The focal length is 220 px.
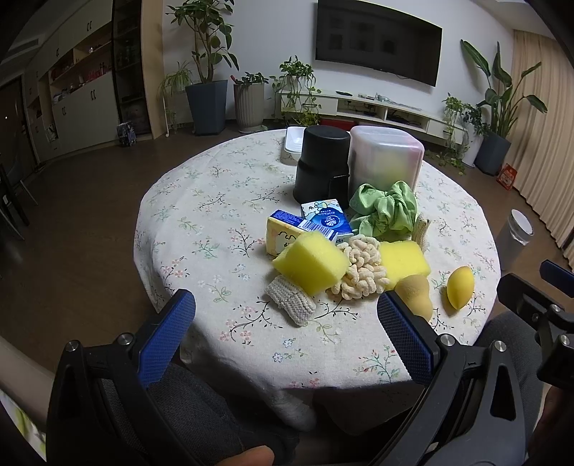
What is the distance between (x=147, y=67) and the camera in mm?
1492

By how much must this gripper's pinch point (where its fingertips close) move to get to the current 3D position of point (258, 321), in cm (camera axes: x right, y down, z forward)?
(-2.6, 5.5, 7.1)

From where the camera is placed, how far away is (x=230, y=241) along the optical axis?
282mm

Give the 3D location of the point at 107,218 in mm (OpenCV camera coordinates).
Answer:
(-1105, -67, 1049)

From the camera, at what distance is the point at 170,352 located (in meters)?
0.076

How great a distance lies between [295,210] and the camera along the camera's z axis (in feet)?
1.096

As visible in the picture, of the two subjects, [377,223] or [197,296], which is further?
[377,223]

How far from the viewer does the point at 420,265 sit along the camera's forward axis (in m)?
0.225

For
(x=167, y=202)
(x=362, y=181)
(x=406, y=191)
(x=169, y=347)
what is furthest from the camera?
(x=167, y=202)

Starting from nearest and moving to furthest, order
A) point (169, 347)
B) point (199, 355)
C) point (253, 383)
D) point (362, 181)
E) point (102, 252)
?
point (169, 347) < point (253, 383) < point (199, 355) < point (362, 181) < point (102, 252)

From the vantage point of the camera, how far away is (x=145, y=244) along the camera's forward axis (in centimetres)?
29.1

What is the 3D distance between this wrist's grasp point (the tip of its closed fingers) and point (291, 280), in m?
0.083

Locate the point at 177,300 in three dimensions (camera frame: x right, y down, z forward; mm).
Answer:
(-51, 34, 93)

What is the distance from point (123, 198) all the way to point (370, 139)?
1524 millimetres

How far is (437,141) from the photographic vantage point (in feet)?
6.407

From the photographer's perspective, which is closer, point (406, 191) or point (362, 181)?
point (406, 191)

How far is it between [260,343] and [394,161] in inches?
10.93

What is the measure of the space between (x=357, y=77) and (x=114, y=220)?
2398 mm

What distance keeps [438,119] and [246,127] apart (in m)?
1.932

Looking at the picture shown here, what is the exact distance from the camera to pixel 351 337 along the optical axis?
18.6 centimetres

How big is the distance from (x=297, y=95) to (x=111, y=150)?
7.277 ft

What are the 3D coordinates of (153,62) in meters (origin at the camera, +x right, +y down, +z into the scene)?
(-1.412, -1.782, 1.531)

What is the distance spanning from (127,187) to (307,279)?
5.357 ft

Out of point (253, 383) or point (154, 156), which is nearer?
point (253, 383)

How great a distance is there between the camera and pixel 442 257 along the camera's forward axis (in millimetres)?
266

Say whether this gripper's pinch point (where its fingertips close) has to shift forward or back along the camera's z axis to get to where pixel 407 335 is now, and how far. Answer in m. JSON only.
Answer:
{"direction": "back", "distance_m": 0.056}

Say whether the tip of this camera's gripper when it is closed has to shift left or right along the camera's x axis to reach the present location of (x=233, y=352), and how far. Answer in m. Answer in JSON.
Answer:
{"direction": "left", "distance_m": 0.047}
